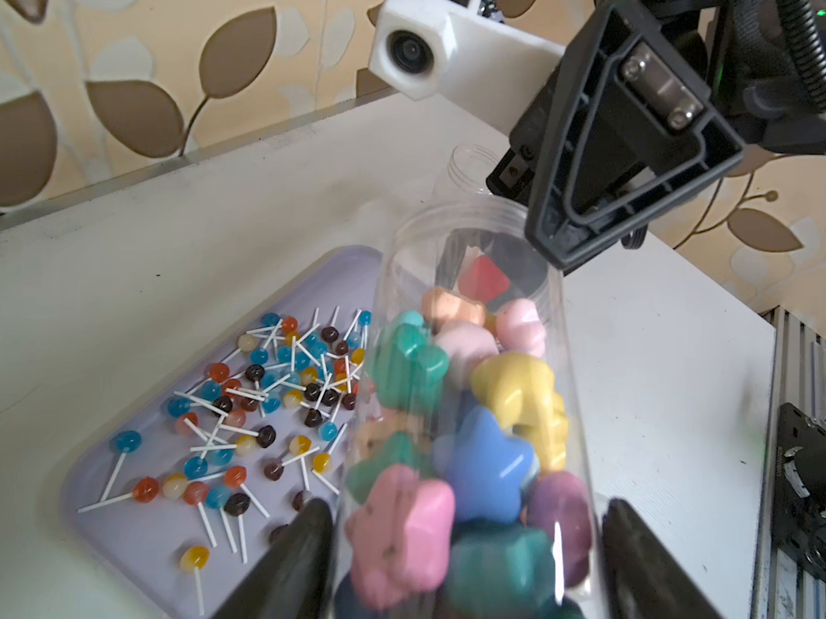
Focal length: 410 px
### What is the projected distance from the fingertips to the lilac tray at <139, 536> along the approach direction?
4.2 inches forward.

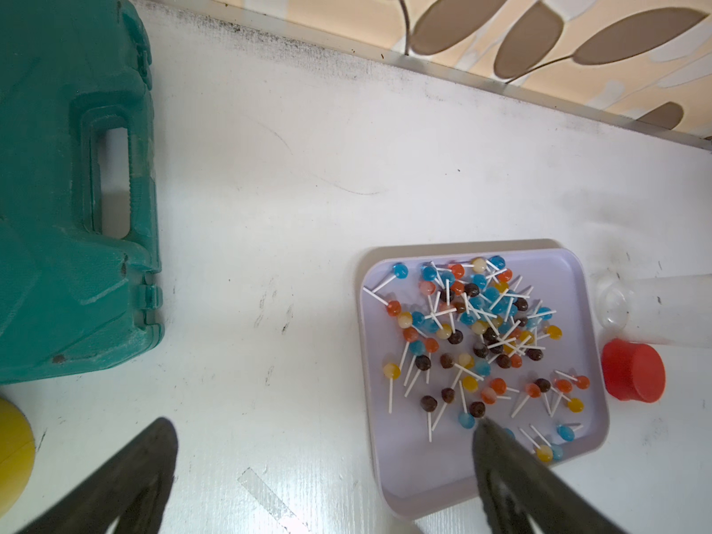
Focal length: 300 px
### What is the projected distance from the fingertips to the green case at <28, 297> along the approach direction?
3.3 inches forward.

